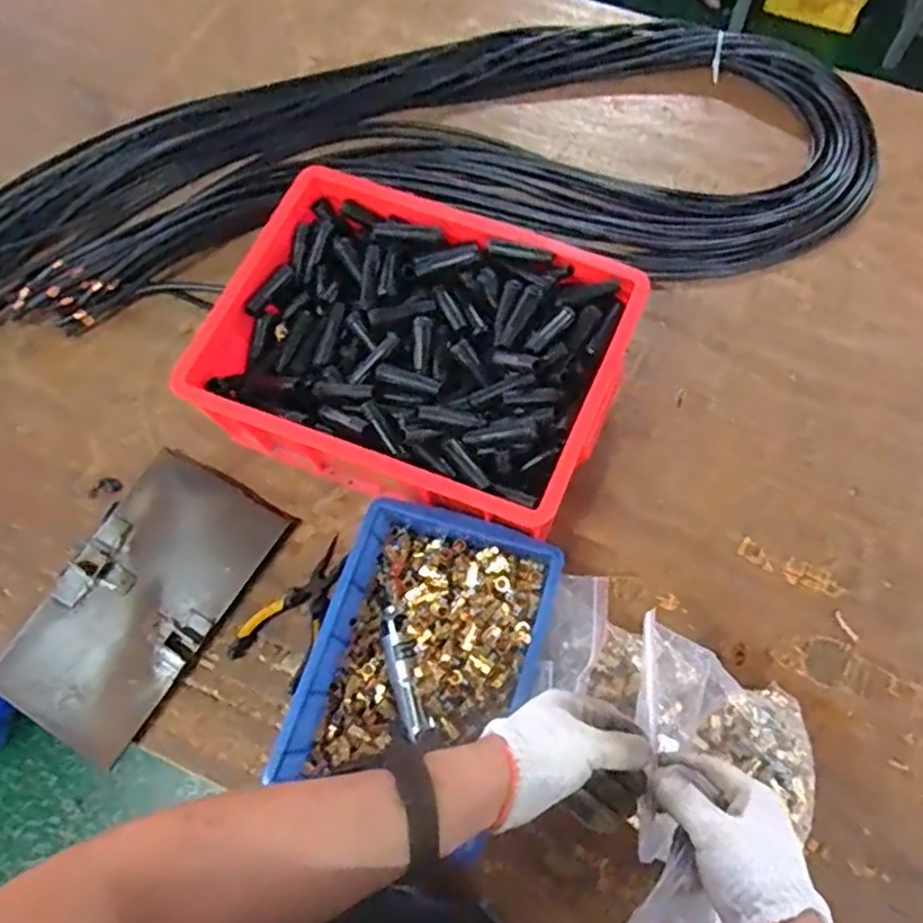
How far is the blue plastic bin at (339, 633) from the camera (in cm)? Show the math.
Edge pixels: (390, 497), (277, 782)
Real size ≈ 31.0 cm
Size in the image = √((390 - 277)² + (782 - 497)²) = 307 px
Focal length ≈ 680 px
Depth = focal length · real size / size in the image = 680 · 31.0 / 307 = 68.7 cm
